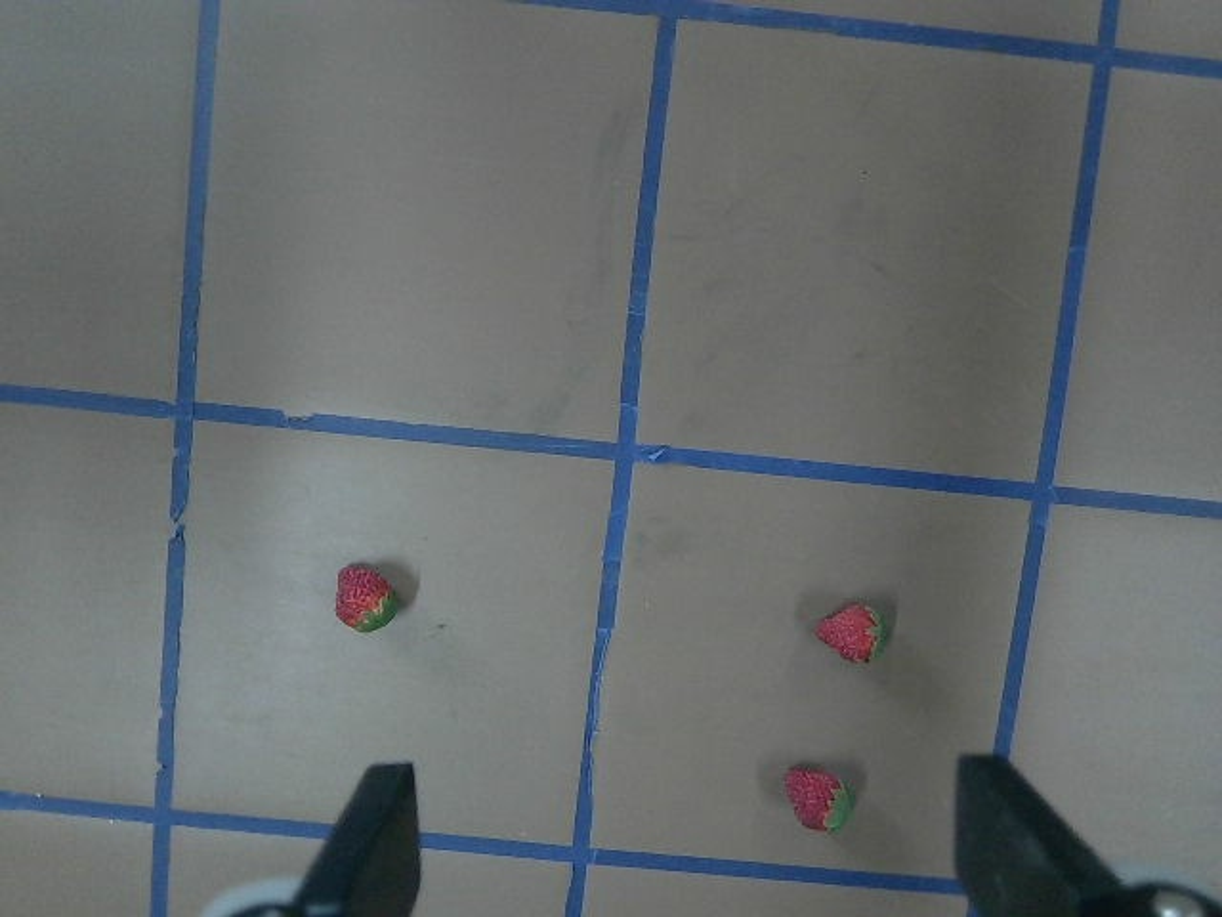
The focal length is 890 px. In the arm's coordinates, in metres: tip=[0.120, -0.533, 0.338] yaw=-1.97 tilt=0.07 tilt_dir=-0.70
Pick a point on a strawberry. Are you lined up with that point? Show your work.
Strawberry: at (367, 602)
Where the gripper would land: (630, 539)
Error right in the image ≈ -0.142 m
Error up in the image ≈ -0.026 m
Image right, in the arm's axes = (cos(yaw), sin(yaw)) = (cos(-1.97), sin(-1.97)) = (-0.389, -0.921)
Image up, in the arm's axes = (-sin(yaw), cos(yaw)) = (0.921, -0.389)
Move = error right * image right + error up * image up = -0.142 * (-0.389, -0.921) + (-0.026) * (0.921, -0.389) = (0.031, 0.141) m
Goal = tip + move = (0.120, -0.533) + (0.031, 0.141) = (0.151, -0.392) m
Distance to move = sqrt(0.031^2 + 0.141^2) = 0.144 m
Lined up (within 0.02 m)? 0.144 >= 0.02, so no
